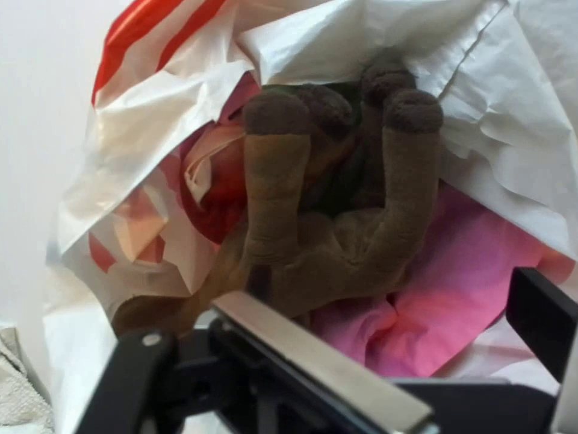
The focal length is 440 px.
Looking at this photo, what's the depth of the white bag at (529, 138) in millimeters? Answer: around 195 mm
Check whether the distance from the camera to pixel (159, 388) exceeds 120 mm. Return a boolean. Answer: false
distance from camera to pixel (172, 378) in millimeters? Answer: around 104 mm
Ranking pixel (178, 388) and pixel (505, 250) by distance from the camera, which comes out farther? Answer: pixel (505, 250)
need distance pixel (159, 388) to the white bag at (529, 138)
I need it in millimeters. Answer: around 185 mm
What's the additional depth of pixel (6, 82) compared with pixel (219, 357) in millimeters? Answer: around 298 mm
